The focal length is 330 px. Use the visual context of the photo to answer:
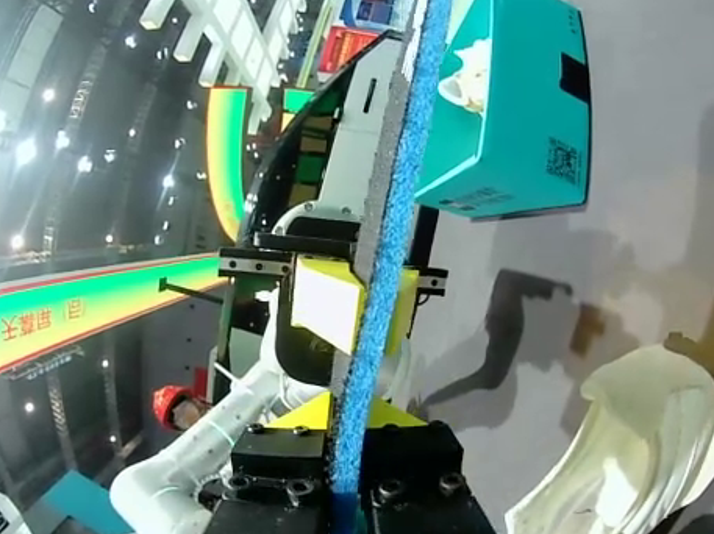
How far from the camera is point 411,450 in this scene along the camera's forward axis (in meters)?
0.07

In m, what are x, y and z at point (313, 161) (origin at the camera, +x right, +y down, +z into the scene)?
(-0.360, -0.880, 2.649)

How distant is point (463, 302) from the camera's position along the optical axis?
0.61 metres

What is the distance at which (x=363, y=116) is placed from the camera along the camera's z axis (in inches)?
97.87

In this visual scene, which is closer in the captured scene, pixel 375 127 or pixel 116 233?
pixel 375 127

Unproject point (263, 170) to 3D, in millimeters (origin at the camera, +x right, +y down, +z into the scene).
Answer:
(-751, -780, 2525)

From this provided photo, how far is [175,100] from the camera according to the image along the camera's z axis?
18.414 feet

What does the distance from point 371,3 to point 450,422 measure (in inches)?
308.45

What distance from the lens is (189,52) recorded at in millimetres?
5267

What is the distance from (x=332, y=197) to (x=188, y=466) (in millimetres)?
2267

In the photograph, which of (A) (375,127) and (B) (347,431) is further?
(A) (375,127)

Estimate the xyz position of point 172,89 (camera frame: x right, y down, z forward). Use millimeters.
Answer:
(-3819, -3754, 5438)

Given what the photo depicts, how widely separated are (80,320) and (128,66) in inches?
189.68

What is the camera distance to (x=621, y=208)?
0.782 ft

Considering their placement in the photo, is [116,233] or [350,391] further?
[116,233]

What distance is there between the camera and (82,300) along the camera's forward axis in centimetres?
440.5

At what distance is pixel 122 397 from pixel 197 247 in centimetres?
399.1

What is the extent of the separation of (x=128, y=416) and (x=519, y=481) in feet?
27.98

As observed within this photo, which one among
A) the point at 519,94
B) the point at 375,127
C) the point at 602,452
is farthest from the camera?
the point at 375,127

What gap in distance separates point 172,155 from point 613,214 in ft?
24.79

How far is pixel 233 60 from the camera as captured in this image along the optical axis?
6.27 meters

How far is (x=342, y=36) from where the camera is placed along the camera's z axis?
5979mm

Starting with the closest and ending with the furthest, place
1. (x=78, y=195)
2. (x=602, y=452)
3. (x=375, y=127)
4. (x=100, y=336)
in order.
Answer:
1. (x=602, y=452)
2. (x=375, y=127)
3. (x=78, y=195)
4. (x=100, y=336)
